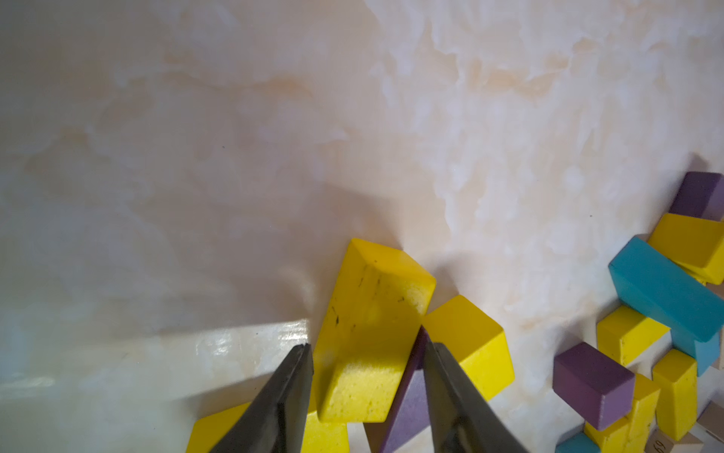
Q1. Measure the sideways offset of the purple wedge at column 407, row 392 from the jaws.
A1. Right: 16mm

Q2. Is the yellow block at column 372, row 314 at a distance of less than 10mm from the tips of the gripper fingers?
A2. No

